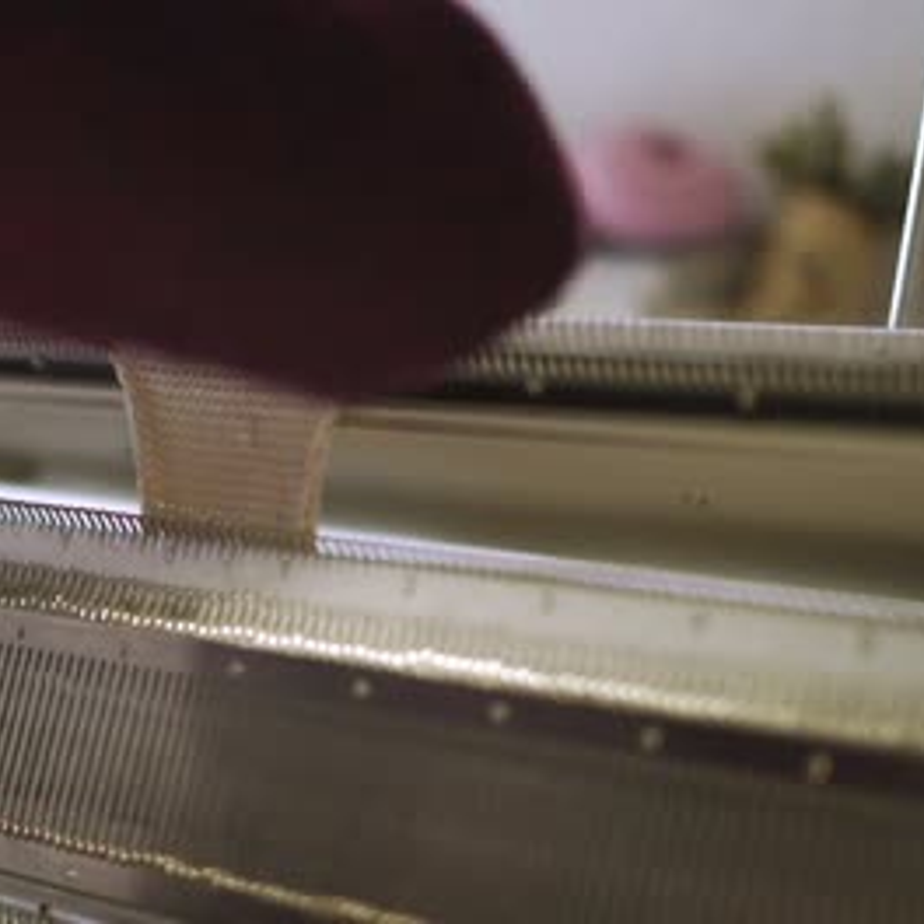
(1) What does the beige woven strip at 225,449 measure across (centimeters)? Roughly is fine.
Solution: Approximately 6 cm
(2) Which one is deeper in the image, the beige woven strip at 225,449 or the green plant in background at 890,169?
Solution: The green plant in background
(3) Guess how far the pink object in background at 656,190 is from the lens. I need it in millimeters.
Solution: Approximately 1313 mm
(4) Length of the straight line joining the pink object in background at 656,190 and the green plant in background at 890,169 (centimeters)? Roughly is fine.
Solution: Approximately 16 cm
